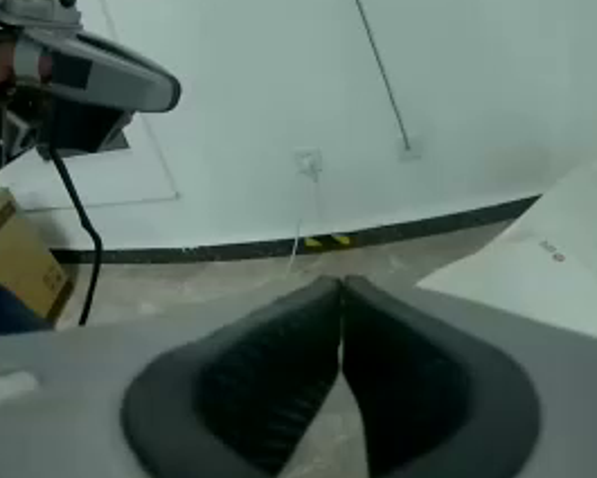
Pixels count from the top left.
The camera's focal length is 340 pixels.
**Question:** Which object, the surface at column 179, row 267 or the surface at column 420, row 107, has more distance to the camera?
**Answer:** The surface at column 179, row 267

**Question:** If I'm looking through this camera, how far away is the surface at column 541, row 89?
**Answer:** 0.89 m

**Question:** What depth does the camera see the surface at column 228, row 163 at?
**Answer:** 1.18 m

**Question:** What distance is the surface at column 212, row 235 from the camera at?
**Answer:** 1.41 m

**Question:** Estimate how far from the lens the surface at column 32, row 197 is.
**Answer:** 1.41 m

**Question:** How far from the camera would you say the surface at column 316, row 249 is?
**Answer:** 1.39 m

